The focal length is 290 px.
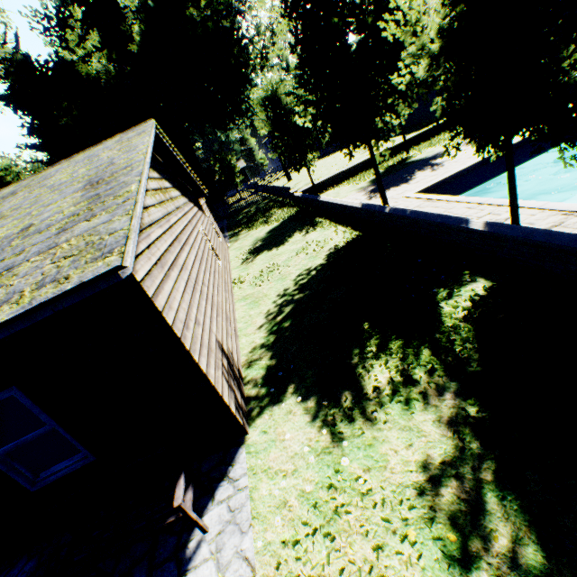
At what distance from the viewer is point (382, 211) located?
941cm

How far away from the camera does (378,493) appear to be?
3.31 meters

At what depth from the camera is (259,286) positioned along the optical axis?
10367mm

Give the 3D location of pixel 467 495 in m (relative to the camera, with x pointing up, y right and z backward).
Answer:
(-2.13, 1.84, -2.97)

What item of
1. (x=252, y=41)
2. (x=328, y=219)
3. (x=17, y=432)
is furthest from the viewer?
(x=252, y=41)

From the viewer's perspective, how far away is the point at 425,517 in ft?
9.70

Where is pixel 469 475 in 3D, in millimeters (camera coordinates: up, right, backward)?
(-2014, 1946, -3105)

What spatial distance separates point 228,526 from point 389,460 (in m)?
2.22

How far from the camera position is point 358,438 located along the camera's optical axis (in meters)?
3.98

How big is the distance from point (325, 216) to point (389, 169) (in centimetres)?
728

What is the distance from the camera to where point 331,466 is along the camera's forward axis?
380 centimetres

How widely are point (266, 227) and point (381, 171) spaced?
8.45 metres

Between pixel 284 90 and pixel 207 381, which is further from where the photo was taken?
pixel 284 90

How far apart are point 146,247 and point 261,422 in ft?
11.3

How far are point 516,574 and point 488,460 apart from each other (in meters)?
0.95

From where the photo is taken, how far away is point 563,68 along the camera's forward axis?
4570 mm

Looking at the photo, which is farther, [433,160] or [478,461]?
[433,160]

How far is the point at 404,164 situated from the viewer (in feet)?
59.1

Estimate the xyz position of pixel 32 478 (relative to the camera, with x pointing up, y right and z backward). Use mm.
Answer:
(-2824, -3817, -4293)

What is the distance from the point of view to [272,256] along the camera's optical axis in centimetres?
1289

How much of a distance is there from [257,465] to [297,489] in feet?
2.55

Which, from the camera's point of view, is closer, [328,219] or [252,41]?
[328,219]

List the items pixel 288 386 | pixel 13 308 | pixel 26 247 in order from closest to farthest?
pixel 13 308
pixel 26 247
pixel 288 386
